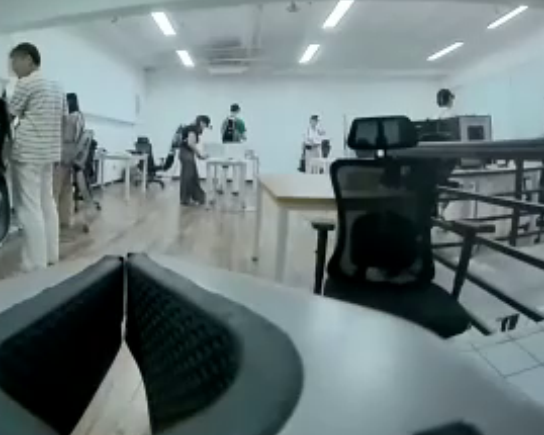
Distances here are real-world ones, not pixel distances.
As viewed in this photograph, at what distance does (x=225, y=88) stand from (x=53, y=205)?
14.461 ft

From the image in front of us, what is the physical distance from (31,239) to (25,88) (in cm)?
107.8

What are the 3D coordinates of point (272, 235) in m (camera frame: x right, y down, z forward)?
(0.001, 0.201, 3.711)

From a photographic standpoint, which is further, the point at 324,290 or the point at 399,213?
the point at 399,213

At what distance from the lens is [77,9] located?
71.70 inches

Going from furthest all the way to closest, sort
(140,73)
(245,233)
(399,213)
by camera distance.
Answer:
(140,73) → (245,233) → (399,213)

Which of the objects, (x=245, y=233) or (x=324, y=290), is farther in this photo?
(x=245, y=233)

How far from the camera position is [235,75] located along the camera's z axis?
5619mm

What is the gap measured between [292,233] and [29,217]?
9.317ft

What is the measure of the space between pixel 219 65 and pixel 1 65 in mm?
3938

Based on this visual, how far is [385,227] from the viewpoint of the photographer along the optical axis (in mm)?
1607

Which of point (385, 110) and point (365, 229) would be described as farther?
point (385, 110)

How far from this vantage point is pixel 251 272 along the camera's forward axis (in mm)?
2664

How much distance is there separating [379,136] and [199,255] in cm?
182.7

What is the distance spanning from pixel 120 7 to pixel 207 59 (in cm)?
350.1

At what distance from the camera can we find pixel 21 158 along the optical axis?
58.72 inches

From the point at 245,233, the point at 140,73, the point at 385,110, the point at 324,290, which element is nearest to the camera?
the point at 324,290

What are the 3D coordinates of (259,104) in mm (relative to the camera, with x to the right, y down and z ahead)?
(-140, -2180, 6000)

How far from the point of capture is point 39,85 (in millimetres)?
1459

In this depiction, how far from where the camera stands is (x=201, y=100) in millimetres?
5509

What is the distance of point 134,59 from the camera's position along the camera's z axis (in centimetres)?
510.7

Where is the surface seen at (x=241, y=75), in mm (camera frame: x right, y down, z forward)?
(-449, -2733, 5769)

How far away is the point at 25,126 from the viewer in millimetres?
1455
